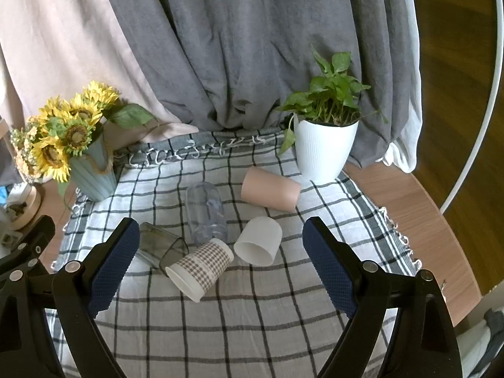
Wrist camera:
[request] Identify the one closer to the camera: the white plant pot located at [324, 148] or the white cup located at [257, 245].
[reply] the white cup
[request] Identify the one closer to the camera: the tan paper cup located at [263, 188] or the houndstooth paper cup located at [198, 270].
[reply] the houndstooth paper cup
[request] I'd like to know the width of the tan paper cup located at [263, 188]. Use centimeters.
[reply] about 6.4 centimeters
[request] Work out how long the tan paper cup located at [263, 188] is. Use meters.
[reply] about 0.105 meters
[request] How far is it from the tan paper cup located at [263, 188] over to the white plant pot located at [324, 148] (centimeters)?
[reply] about 13.9 centimeters
